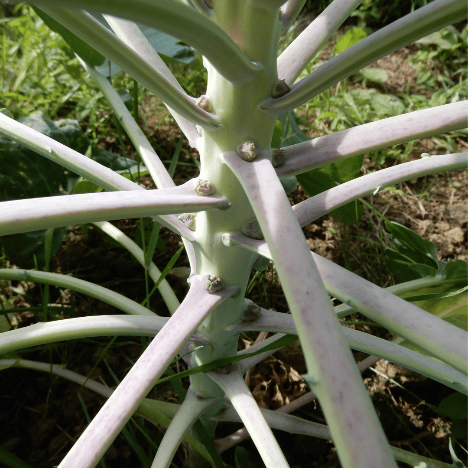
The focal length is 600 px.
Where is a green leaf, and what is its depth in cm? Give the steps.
Pixel: (157, 43)
Opposite edges: (99, 64), (192, 50)
Size in the image = sqrt((192 - 99)^2 + (64 - 50)^2) = 94 px
Actual size ≈ 7.7 cm
Depth = focal length * actual size / size in the image = 600 * 7.7 / 94 = 49.1 cm
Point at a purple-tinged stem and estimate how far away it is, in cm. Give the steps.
Pixel: (355, 344)
Opposite edges: (228, 327), (466, 376)
Size in the image = sqrt((466 - 228)^2 + (376 - 327)^2) = 243 px
Actual size ≈ 14.2 cm
Depth = focal length * actual size / size in the image = 600 * 14.2 / 243 = 35.1 cm
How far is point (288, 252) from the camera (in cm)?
26.9
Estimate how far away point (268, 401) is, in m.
0.491
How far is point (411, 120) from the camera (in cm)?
30.0
